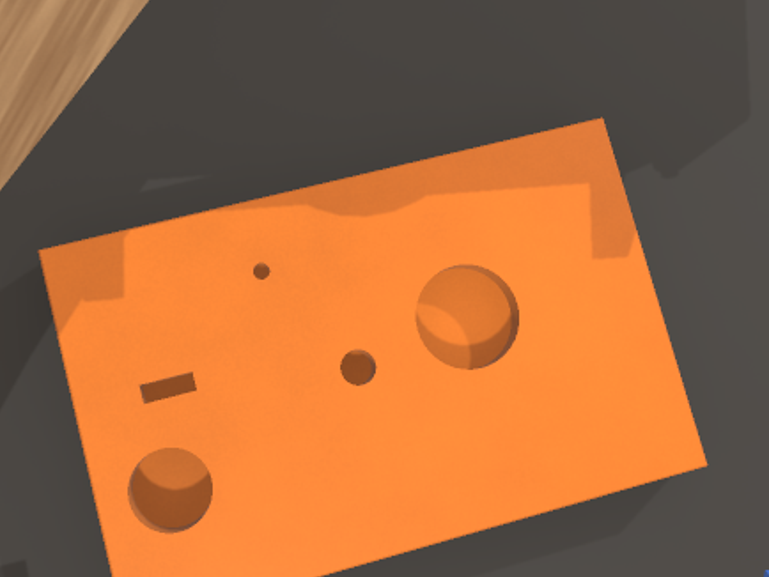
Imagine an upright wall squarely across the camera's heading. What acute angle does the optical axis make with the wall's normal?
~79°
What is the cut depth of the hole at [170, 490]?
~1 cm
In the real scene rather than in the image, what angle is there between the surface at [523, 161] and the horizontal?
~0°
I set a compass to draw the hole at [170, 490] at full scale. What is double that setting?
~2 cm
